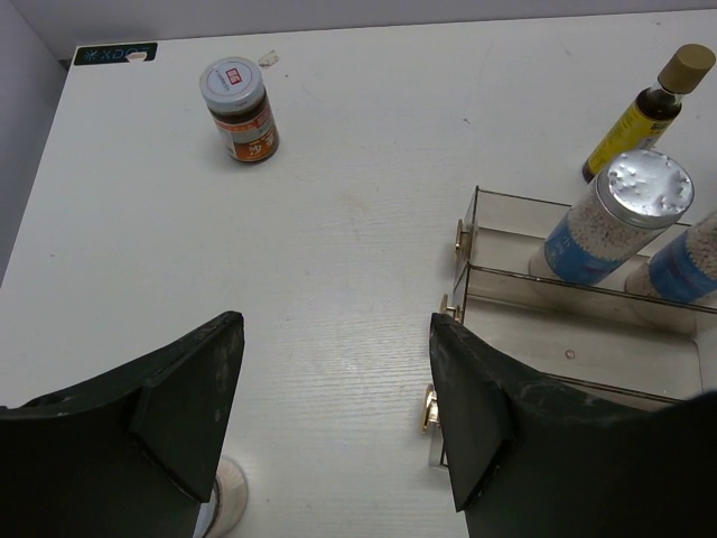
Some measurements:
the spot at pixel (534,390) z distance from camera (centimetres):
8.1
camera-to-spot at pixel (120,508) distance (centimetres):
7.4
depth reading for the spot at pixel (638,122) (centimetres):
38.5
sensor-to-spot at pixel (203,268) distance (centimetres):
45.0
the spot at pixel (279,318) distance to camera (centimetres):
42.4
